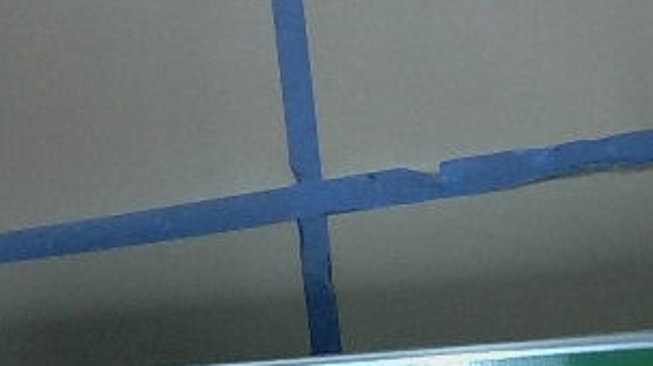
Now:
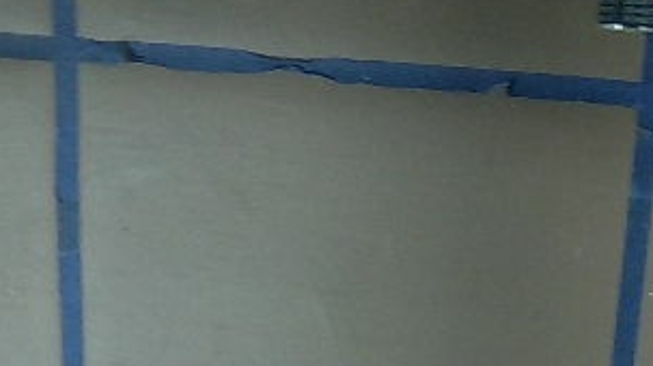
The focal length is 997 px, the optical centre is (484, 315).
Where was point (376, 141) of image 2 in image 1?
out of view
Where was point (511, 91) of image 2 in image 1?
out of view
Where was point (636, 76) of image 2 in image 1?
out of view
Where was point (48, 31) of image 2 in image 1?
out of view
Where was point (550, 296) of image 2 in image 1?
out of view
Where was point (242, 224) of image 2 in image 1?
out of view
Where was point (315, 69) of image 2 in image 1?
out of view
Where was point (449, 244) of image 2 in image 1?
out of view
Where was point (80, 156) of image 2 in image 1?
out of view
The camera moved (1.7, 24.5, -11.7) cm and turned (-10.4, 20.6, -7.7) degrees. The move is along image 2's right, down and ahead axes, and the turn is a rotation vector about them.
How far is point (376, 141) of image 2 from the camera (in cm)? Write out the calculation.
In image 1: out of view, so can't triangulate
Depth by eye ≈ 40.8 cm
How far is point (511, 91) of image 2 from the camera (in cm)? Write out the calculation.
In image 1: out of view, so can't triangulate
Depth by eye ≈ 39.9 cm
